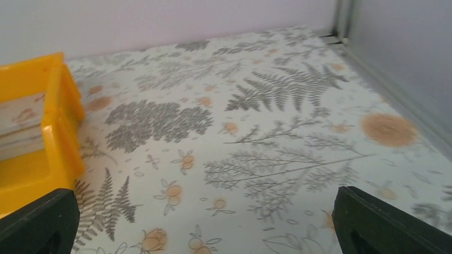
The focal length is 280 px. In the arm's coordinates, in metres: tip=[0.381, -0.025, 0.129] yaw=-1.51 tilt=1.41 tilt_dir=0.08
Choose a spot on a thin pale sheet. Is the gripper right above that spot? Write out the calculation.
Thin pale sheet: at (236, 123)
Going straight down, the gripper lands: below the picture
Offset right in the picture ≈ 0.016 m
Offset up in the picture ≈ 0.178 m
Picture right, in the arm's axes = (cos(yaw), sin(yaw)) = (cos(-1.51), sin(-1.51)) = (0.061, -0.998)
Picture up, in the arm's axes = (-sin(yaw), cos(yaw)) = (0.998, 0.061)
Move = offset right × picture right + offset up × picture up = 0.016 × (0.061, -0.998) + 0.178 × (0.998, 0.061) = (0.179, -0.005) m
Target = tip + move = (0.381, -0.025) + (0.179, -0.005) = (0.560, -0.030) m
Distance to move = √(0.179² + (-0.005)²) = 0.179 m
Lined up (within 0.02 m)? 0.179 ≥ 0.02, so no
